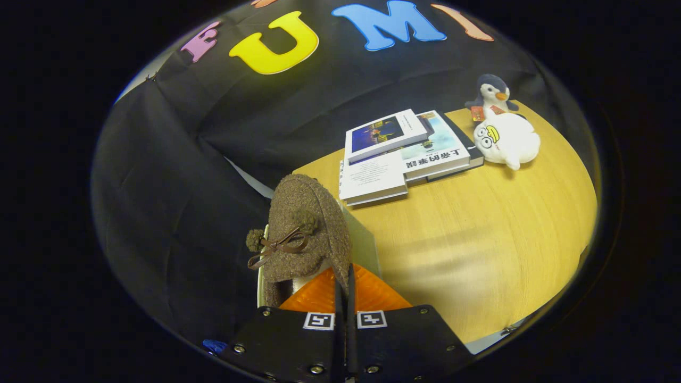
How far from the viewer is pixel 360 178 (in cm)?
42.8

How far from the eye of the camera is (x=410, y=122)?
419 millimetres

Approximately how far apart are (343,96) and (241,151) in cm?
59.1

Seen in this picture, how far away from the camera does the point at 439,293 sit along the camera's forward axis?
0.846ft

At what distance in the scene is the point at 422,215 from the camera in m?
0.365

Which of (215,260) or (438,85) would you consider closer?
(438,85)

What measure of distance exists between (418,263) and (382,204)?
19.0cm

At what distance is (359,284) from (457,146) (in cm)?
39.6

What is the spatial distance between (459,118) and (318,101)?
1.760 ft

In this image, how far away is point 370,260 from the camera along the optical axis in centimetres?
31.3

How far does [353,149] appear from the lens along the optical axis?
18.63 inches

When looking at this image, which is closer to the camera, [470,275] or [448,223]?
[470,275]

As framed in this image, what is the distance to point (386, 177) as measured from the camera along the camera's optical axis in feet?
1.279

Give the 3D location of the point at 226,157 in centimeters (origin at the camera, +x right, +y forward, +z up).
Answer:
(-66.1, 78.7, 25.9)

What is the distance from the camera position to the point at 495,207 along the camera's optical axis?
27.3cm

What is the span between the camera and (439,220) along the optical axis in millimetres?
338

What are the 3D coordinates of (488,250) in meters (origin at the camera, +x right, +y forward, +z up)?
(0.284, 0.244, -0.120)

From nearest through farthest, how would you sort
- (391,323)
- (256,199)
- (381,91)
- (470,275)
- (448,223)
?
(391,323) < (470,275) < (448,223) < (381,91) < (256,199)

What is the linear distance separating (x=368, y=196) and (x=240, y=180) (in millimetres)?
784

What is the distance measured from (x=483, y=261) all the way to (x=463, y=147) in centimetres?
28.9

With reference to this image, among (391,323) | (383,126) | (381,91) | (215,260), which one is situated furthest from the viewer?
(215,260)

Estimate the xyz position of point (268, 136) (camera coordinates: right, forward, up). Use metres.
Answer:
(-0.355, 0.703, 0.326)
